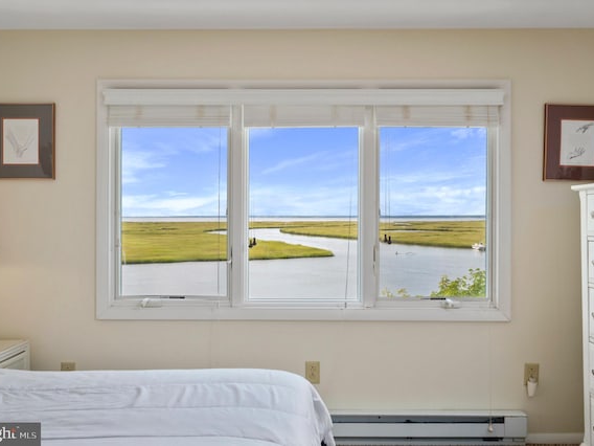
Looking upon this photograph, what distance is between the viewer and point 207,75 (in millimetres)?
2950

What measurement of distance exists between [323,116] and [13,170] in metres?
1.85

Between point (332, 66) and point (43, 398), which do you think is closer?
point (43, 398)

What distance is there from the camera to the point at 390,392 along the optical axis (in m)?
2.93

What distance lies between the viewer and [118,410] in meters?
1.70

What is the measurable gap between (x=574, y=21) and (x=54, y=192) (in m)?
3.13

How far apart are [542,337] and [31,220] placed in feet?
10.1

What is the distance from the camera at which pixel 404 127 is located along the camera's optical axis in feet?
9.73

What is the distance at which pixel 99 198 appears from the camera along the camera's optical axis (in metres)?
2.96

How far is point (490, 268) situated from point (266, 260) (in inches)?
53.1

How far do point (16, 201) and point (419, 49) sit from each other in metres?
2.53

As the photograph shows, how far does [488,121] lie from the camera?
2910mm

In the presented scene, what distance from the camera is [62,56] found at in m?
2.98

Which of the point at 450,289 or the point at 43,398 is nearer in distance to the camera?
the point at 43,398

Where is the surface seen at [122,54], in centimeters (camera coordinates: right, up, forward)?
(-102, 99, 297)

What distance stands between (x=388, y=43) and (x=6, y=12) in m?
2.11

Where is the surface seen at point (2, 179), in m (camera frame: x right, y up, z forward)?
(-1.73, 0.26, 2.98)

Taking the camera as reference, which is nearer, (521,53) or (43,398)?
(43,398)

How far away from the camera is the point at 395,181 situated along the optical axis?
3003 millimetres

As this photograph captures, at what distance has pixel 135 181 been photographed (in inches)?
120

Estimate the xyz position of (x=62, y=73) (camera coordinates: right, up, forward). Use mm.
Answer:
(-1381, 877, 2977)
